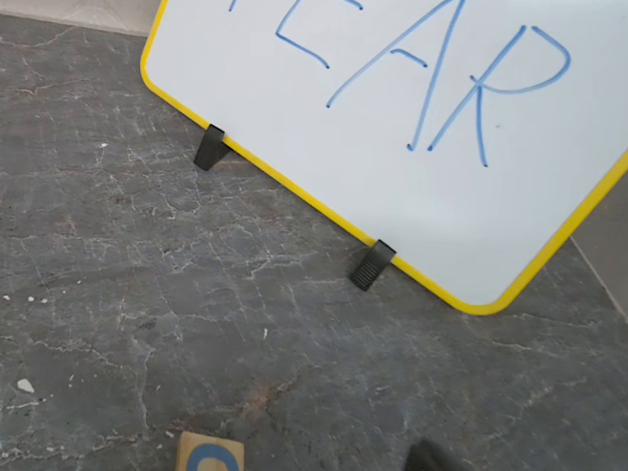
Point column 67, row 336 — depth in mm? Digits only. 240
Point column 224, row 20 — depth in mm? Digits only. 333
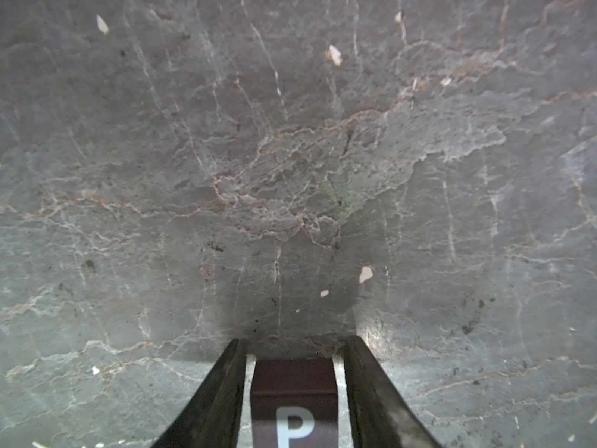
Point column 243, row 72 — depth in mm? Digits only. 76
Point column 253, row 390 — depth in mm? Digits only. 86
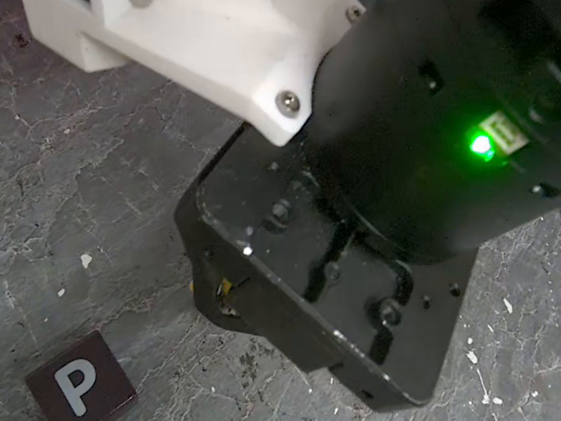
Point column 182, row 304 — depth in mm? Digits only. 230
Point column 191, row 63 — depth in mm? Digits only. 119
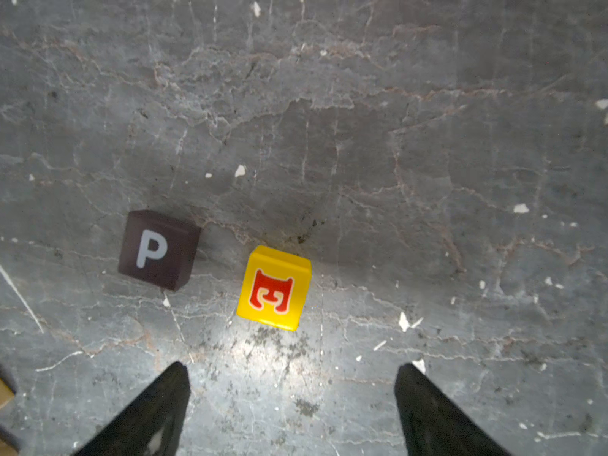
Point column 347, row 265 — depth in mm? Digits only. 132
Point column 353, row 126 — depth in mm? Digits only. 123
